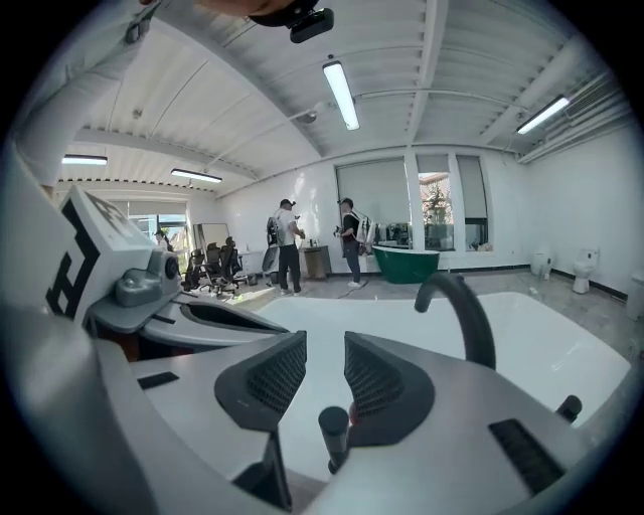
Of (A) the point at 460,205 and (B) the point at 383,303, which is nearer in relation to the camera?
(B) the point at 383,303

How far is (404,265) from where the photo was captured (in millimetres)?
2405

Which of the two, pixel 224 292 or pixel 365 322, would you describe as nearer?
pixel 365 322

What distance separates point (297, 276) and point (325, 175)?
2.326m

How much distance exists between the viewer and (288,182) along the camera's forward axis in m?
3.444

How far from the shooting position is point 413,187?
8.858 feet

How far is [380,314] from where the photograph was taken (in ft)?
2.520

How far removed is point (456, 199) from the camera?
2.448 m

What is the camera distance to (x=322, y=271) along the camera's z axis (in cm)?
320.2

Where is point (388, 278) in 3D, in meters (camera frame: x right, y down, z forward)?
(1.161, 0.328, 2.661)

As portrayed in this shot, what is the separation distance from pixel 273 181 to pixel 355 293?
3377 millimetres

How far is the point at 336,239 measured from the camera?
3378mm

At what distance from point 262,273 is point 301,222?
178.7 centimetres

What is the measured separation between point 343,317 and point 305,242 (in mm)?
2893

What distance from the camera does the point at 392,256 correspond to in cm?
245.5

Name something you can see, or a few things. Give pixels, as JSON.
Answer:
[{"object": "slim black shower head wand", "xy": [332, 431]}]

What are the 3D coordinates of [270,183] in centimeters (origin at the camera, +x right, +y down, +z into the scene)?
(-145.7, -201.2, 358.0)

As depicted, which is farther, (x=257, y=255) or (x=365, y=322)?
(x=257, y=255)
